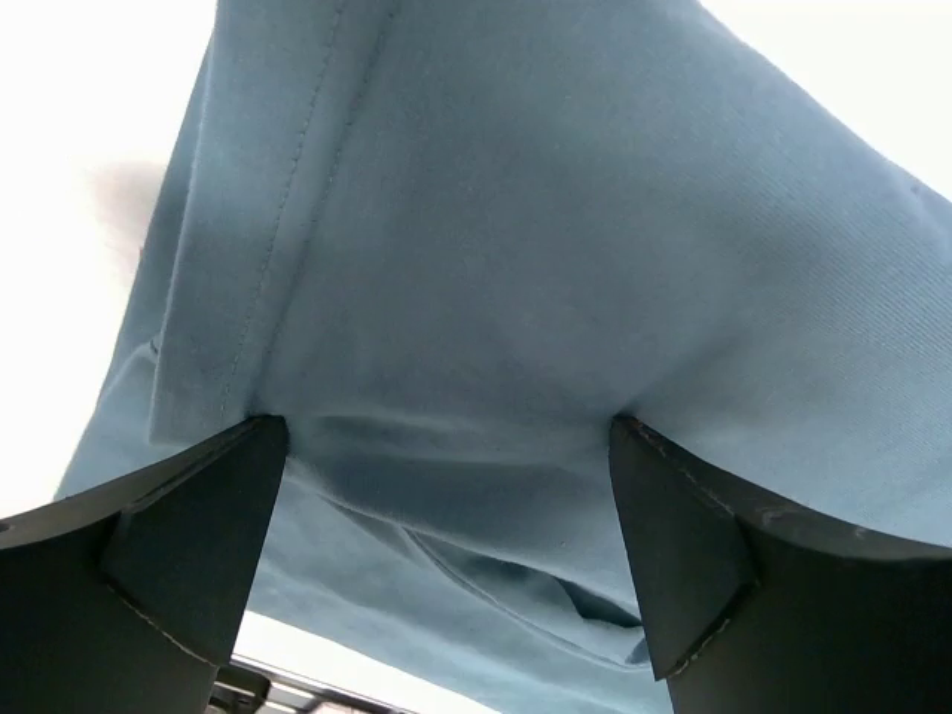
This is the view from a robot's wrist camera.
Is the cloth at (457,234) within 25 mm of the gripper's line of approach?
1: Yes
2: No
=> 2
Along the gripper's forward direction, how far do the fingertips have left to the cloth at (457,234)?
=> 10 mm
